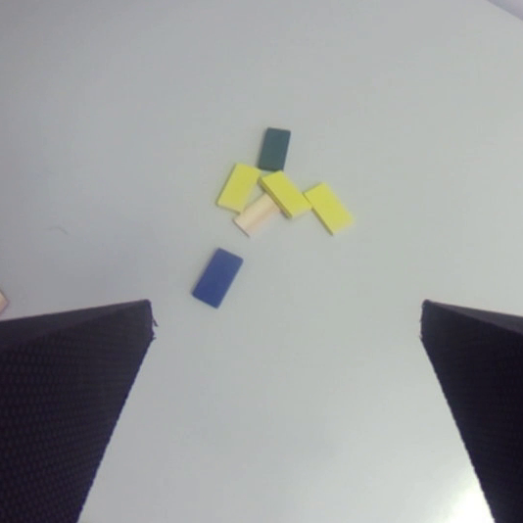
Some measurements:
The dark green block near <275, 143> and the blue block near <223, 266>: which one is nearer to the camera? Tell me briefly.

Closer: the blue block

